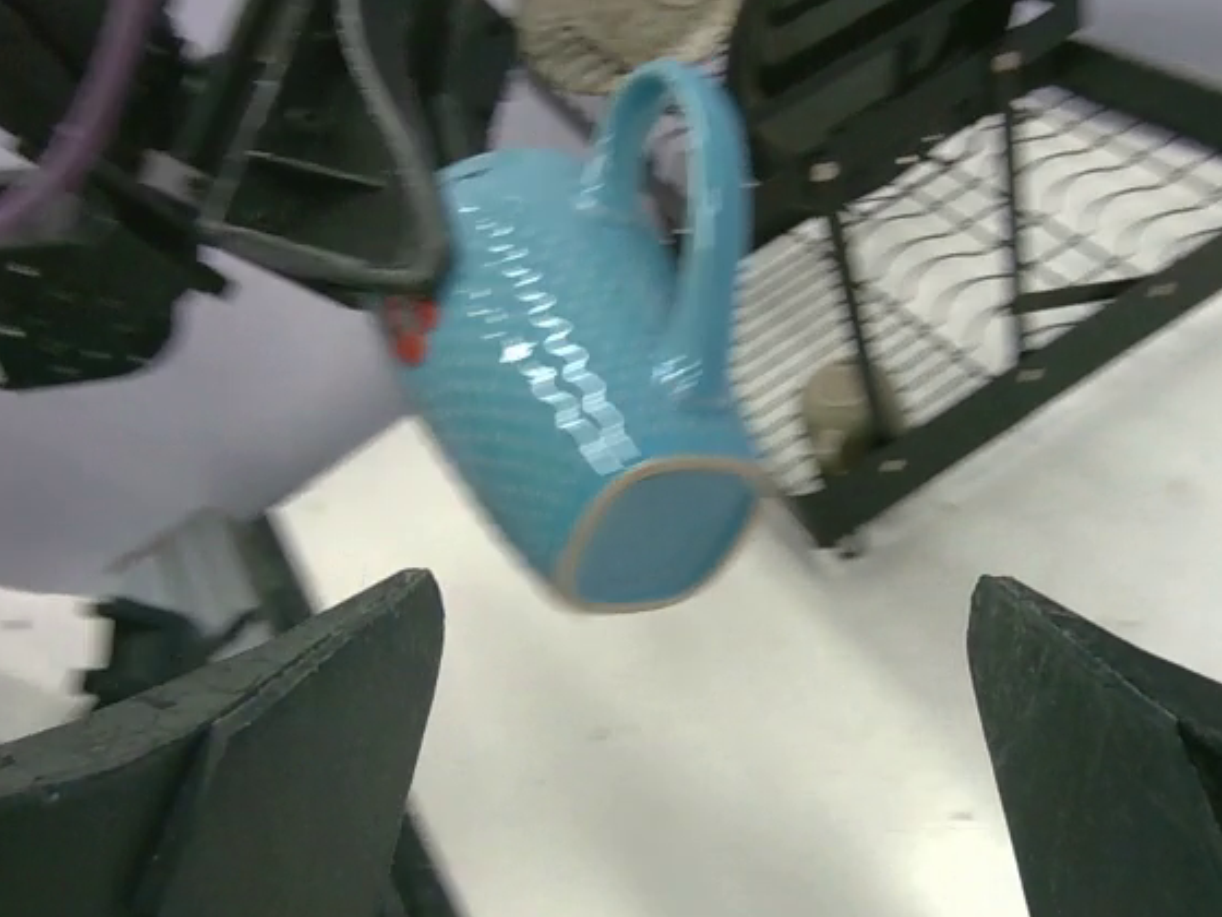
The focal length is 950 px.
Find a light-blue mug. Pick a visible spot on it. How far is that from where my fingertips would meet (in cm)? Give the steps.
Where the fingertips would meet: pixel (702, 595), depth ≈ 14.9 cm
Light-blue mug: pixel (570, 394), depth ≈ 19.8 cm
Forward = object depth − fingertip depth = 19.8 − 14.9 = 4.9 cm
Right of the fingertips ≈ -2.9 cm
Down from the fingertips ≈ -3.6 cm
Total distance = √(forward² + right² + down²) = √(4.9² + (-2.9)² + (-3.6)²) = 6.7 cm
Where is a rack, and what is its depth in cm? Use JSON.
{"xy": [1092, 186], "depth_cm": 71.4}
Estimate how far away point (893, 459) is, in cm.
51.9
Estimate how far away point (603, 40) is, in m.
0.56
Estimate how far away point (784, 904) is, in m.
0.44
